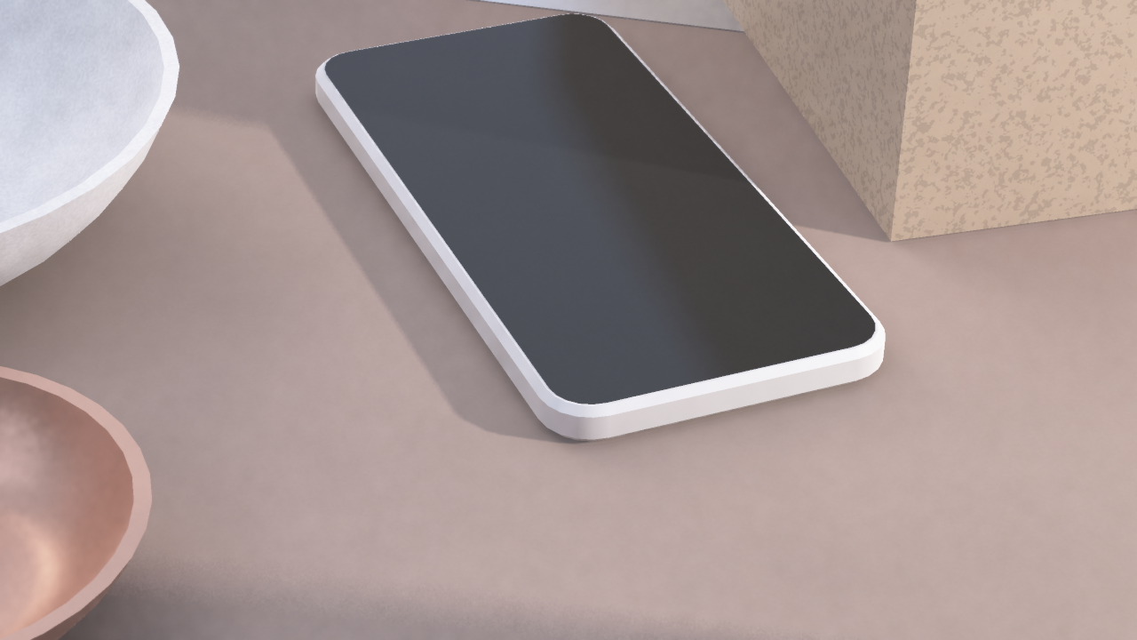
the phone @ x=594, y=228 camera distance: 56 centimeters
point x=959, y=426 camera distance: 52 centimeters
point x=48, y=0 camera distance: 59 centimeters
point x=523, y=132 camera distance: 59 centimeters
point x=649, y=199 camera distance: 57 centimeters
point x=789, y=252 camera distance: 55 centimeters
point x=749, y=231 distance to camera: 56 centimeters
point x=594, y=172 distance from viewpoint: 58 centimeters
